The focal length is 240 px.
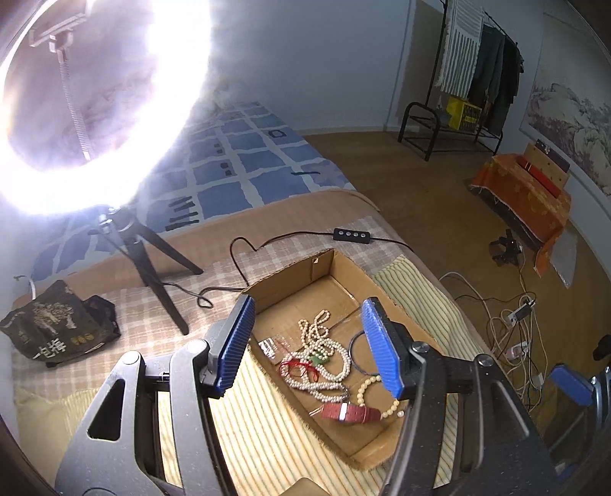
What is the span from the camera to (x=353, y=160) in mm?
1394

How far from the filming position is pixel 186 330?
300 mm

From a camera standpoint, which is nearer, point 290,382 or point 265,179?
point 290,382

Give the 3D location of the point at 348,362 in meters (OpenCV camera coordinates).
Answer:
(0.056, 0.158, 0.277)

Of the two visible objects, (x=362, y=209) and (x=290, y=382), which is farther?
(x=362, y=209)

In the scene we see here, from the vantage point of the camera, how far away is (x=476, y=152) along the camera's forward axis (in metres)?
1.91

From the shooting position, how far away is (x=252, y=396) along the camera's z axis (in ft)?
0.80

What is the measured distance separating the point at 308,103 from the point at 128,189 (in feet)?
5.20

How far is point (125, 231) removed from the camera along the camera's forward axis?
0.21m

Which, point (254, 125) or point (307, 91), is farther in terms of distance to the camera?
point (307, 91)

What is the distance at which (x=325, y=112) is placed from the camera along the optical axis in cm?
156.2

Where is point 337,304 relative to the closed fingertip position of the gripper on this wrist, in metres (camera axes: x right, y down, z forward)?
(0.046, 0.058, 0.210)

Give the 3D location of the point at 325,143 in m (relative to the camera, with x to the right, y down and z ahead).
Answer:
(0.136, -0.688, 1.546)

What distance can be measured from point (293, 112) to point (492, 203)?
1.50 metres

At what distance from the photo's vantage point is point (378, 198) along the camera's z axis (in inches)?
44.64

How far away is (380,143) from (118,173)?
177.9cm

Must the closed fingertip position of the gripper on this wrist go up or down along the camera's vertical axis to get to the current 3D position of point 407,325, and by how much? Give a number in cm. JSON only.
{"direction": "down", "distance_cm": 7.5}

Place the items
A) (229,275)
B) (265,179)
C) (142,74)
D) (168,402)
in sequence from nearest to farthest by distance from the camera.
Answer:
(142,74), (168,402), (229,275), (265,179)

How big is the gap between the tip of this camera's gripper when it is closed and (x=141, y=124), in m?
0.19

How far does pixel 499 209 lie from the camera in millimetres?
1169

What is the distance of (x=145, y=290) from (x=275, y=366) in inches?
10.16

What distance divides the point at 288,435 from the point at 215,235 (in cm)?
36.1

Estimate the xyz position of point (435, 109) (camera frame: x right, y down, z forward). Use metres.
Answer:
(1.021, -1.044, 1.444)

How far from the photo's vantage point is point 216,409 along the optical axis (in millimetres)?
225

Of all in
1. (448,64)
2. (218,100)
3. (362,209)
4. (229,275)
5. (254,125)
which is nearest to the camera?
(229,275)

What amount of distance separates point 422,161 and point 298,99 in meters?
0.98

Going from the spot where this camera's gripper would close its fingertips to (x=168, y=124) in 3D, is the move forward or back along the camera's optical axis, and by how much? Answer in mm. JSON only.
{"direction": "forward", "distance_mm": 27}
